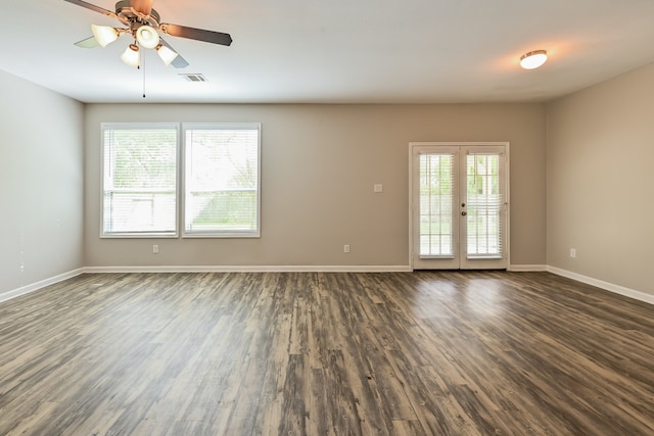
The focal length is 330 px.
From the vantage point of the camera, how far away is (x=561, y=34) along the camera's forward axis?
3.17 m

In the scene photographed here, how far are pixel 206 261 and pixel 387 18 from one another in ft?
14.4

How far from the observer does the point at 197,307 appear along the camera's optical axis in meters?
3.64

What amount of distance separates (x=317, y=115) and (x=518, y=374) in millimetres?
4515

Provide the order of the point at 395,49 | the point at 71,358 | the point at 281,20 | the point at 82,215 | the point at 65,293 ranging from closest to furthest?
the point at 71,358
the point at 281,20
the point at 395,49
the point at 65,293
the point at 82,215

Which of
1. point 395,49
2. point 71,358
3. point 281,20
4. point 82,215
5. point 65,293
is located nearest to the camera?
point 71,358

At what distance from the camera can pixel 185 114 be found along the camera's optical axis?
5.48 metres

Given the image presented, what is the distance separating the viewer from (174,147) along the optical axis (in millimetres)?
5465

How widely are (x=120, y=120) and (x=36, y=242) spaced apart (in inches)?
87.1

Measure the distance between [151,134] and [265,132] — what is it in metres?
1.87

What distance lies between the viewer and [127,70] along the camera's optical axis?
404 cm

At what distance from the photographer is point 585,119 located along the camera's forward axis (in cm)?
478

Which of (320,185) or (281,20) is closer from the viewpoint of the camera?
(281,20)

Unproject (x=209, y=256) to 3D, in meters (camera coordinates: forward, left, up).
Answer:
(5.50, 1.95, -0.65)

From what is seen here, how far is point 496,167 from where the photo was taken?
5.54 metres

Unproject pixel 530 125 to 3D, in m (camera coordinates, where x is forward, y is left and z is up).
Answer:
(5.55, -3.42, 1.56)

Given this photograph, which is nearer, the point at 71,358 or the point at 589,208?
the point at 71,358

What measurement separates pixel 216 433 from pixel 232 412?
0.18 meters

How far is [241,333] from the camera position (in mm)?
2926

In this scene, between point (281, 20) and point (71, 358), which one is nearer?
point (71, 358)

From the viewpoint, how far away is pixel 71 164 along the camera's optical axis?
5148 mm

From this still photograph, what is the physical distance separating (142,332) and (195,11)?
9.25 feet

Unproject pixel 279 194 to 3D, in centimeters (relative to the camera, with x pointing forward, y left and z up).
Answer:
(550, 79, 39)
